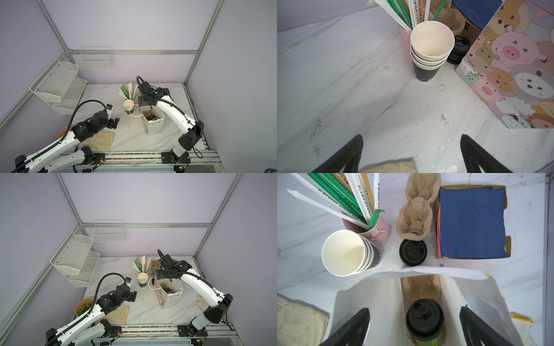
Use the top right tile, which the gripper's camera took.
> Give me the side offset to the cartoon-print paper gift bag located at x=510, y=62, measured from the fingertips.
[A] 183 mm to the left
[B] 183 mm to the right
[B] 183 mm to the right
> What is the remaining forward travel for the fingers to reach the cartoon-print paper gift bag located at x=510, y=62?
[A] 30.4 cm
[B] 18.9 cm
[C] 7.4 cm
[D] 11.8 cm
[D] 11.8 cm
